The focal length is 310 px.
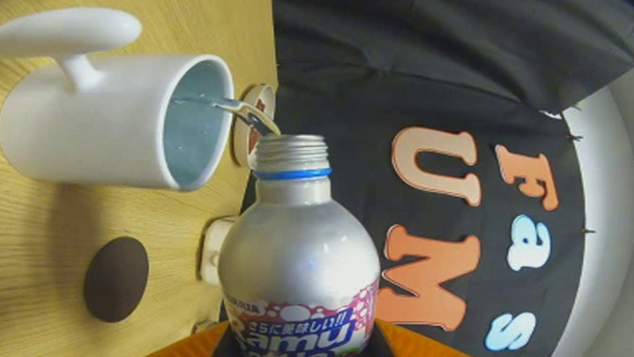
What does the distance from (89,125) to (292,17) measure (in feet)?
2.96

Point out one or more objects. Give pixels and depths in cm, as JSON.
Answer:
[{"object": "dark brown round coaster", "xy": [115, 278], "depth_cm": 19.4}, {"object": "silver bottle", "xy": [298, 261], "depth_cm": 9.6}, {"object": "white cup", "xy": [100, 126], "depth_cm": 8.6}]

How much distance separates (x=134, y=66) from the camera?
0.09m

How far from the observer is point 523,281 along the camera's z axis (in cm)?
72.4

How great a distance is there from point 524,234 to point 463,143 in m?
0.37

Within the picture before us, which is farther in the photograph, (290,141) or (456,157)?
(456,157)

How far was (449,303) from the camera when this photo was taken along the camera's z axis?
0.70 m

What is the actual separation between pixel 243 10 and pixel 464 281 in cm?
85.3

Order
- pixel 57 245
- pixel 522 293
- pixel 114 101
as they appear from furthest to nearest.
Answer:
pixel 522 293 > pixel 57 245 > pixel 114 101

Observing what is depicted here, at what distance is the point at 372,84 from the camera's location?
2.959ft

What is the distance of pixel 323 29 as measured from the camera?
847mm

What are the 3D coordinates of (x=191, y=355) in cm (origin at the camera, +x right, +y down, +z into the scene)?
(-4.9, 7.9, 9.4)

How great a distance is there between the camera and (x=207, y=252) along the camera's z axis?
0.41 m

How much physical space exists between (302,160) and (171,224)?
0.851 ft

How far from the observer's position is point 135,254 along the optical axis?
0.744 ft

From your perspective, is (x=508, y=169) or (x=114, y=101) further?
(x=508, y=169)

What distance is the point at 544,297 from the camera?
2.337 ft

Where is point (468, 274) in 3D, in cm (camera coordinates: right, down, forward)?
(41.9, 28.2, 72.4)
